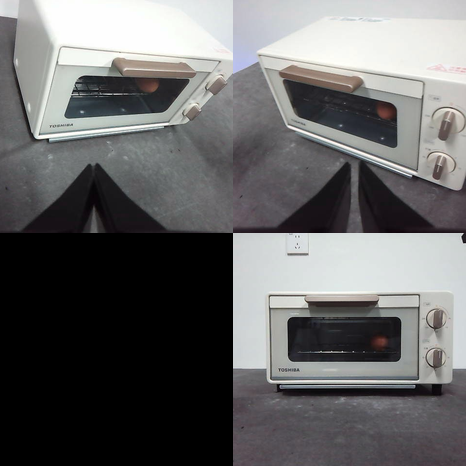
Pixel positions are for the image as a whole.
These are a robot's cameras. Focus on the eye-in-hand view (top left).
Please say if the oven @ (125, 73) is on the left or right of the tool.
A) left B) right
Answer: B) right
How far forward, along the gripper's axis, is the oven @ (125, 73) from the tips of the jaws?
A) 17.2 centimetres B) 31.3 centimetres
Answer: A) 17.2 centimetres
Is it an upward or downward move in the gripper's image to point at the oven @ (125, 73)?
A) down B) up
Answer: B) up
